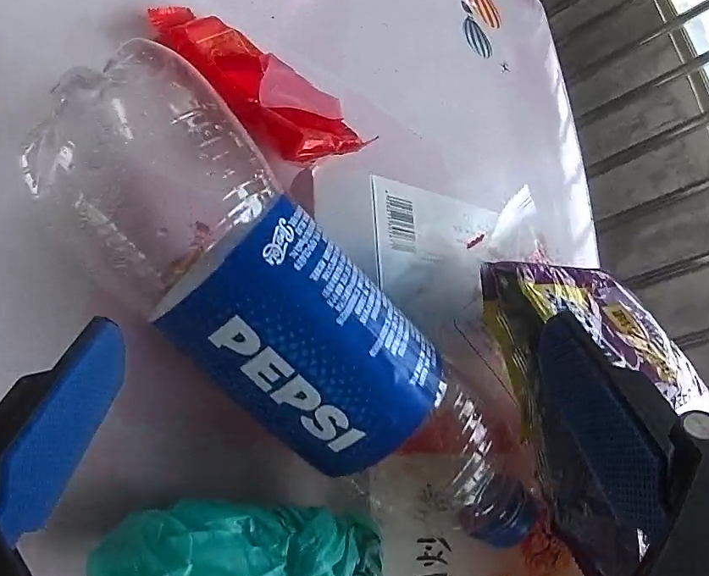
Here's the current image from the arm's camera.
The real-world distance between the spot at x=140, y=440 and the spot at x=346, y=72 is approximately 211 mm.
The distance between the lens and the spot at x=346, y=72 is 265 mm.
The distance between the lens and the spot at x=100, y=536 is 138 mm.
Seen from the camera, the spot at x=252, y=172 lies at a depth of 132 mm.
From the lens, the spot at x=140, y=440 is about 156 mm away.
Comparing how far the spot at x=333, y=305 and the spot at x=487, y=127 are from the camera, the farther is the spot at x=487, y=127.
In camera coordinates, the spot at x=318, y=444 has a depth of 145 mm.
Taking depth into account, the spot at x=487, y=127 and the spot at x=100, y=536 are 340 mm apart.
